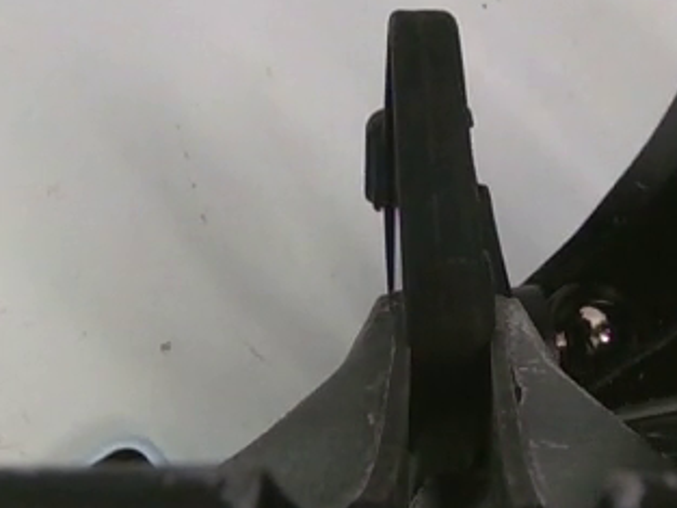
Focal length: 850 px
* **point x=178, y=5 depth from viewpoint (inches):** 16.3
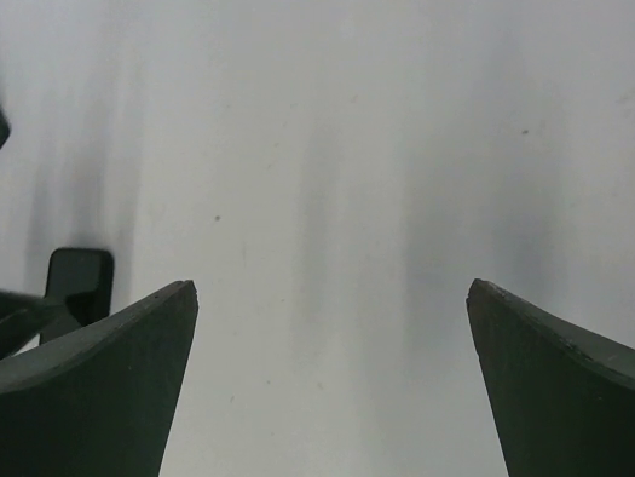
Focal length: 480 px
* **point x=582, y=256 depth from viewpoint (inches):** 9.4
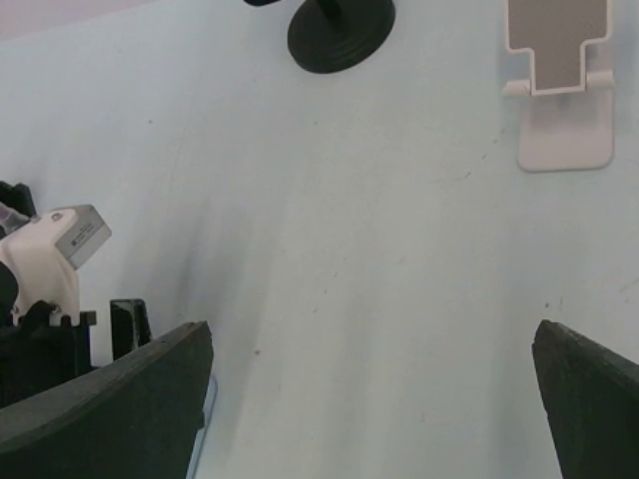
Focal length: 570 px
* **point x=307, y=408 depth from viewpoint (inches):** 15.9
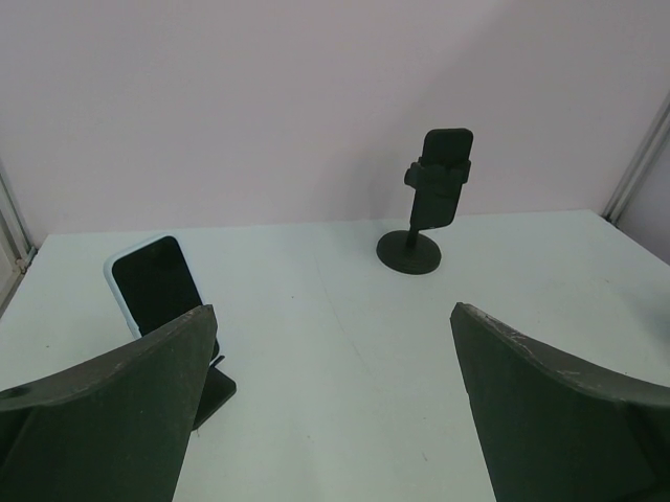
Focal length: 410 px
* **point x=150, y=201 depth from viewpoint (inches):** 26.5
